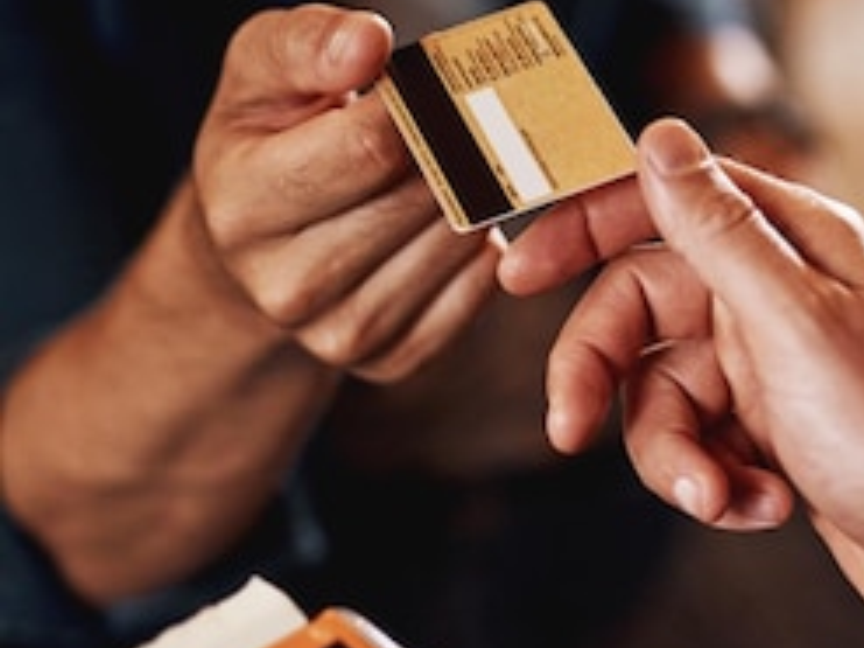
(1) width check, the gold credit card near <501, 117> vs 40 mm: is it wider
(yes/no)
Solution: yes
(2) For this image, determine the depth of the gold credit card near <501, 117>. Answer in millimeters.
Solution: 968 mm
